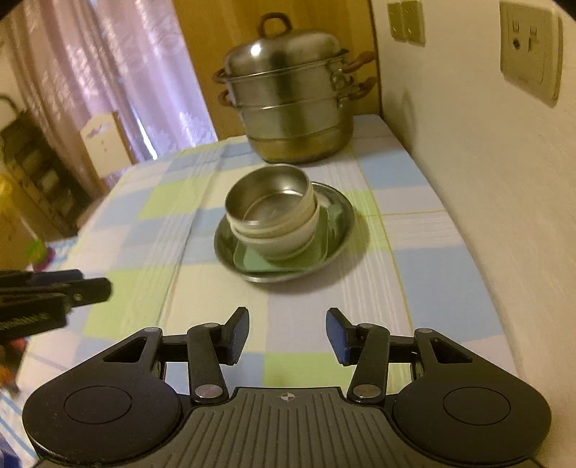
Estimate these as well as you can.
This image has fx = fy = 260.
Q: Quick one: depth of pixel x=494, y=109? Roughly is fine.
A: 0.21 m
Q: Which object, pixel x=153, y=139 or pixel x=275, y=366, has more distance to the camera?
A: Pixel x=153, y=139
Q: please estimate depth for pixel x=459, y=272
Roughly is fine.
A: 0.31 m
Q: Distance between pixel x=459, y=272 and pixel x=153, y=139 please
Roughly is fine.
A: 1.93 m
